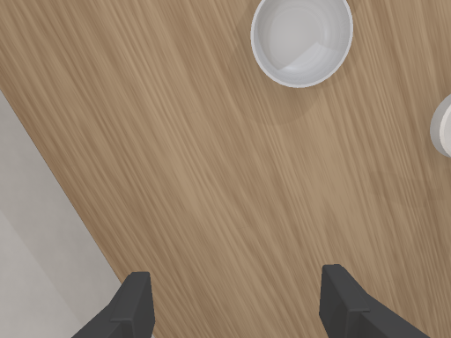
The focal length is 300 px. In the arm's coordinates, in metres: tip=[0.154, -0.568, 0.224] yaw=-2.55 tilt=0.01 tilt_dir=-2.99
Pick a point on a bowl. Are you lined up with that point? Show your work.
Bowl: pixel (301, 40)
Going straight down, the gripper lands at: (222, 148)
Error right in the picture ~ 0.093 m
Error up in the picture ~ 0.121 m
Picture right, in the arm's axes = (cos(yaw), sin(yaw)) = (cos(-2.55), sin(-2.55)) = (-0.830, -0.558)
Picture up, in the arm's axes = (-sin(yaw), cos(yaw)) = (0.558, -0.830)
Move = error right * picture right + error up * picture up = 0.093 * (-0.830, -0.558) + 0.121 * (0.558, -0.830) = (-0.010, -0.152) m
Target = tip + move = (0.154, -0.568) + (-0.010, -0.152) = (0.144, -0.720) m
Distance to move = sqrt((-0.010)**2 + (-0.152)**2) = 0.152 m
Lined up (within 0.02 m)? 0.152 >= 0.02, so no
